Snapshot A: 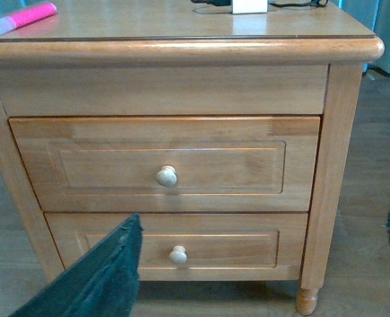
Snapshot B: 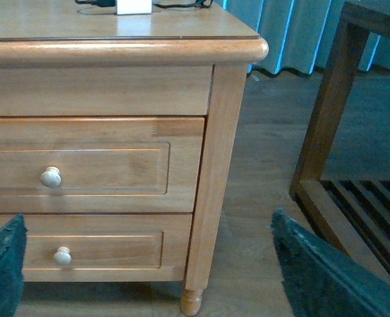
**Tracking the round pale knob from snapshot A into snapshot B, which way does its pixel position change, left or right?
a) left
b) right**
a

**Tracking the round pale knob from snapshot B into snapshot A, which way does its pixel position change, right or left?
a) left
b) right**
b

